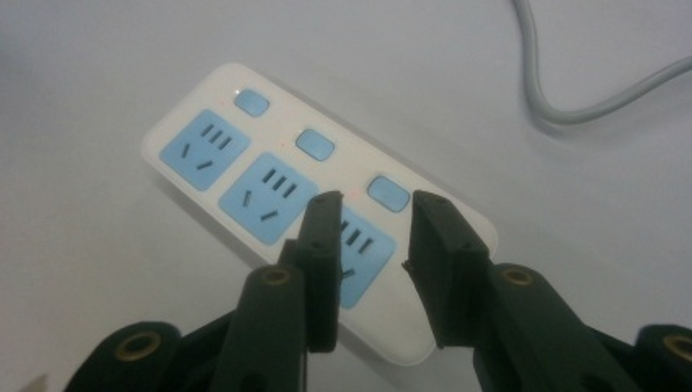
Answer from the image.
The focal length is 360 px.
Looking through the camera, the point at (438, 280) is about 3.2 in away.
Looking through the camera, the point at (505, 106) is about 8.0 in away.
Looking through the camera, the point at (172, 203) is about 7.6 in away.
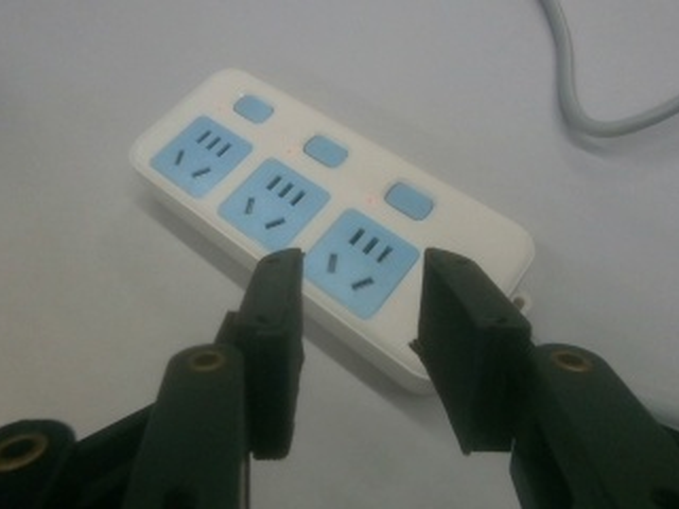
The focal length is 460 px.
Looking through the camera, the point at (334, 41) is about 10.5 in away.
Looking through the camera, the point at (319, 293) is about 6.5 in away.
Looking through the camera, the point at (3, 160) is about 9.4 in away.
